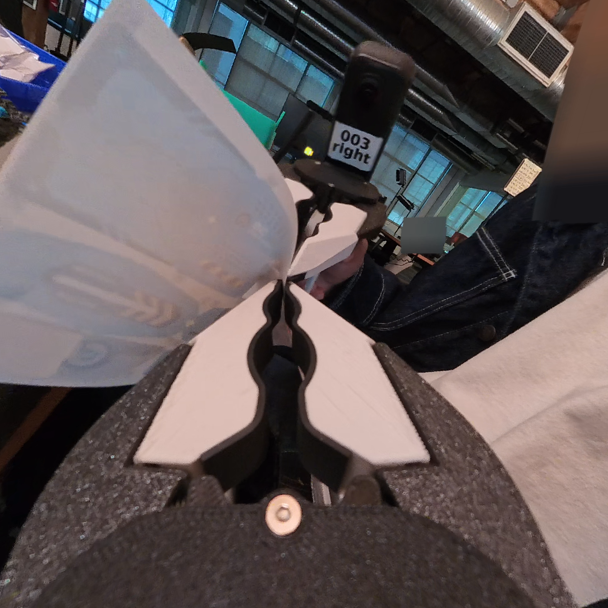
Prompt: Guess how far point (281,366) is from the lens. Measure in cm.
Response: It's about 36.5 cm away.

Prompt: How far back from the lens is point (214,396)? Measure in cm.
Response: Its depth is about 7.6 cm.

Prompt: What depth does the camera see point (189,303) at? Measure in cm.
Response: Roughly 11.5 cm from the viewpoint.

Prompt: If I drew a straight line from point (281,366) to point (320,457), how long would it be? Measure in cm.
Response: My estimate is 29.7 cm.

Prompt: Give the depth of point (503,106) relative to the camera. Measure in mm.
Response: About 4861 mm from the camera.

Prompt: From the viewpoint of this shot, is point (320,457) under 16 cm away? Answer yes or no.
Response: yes

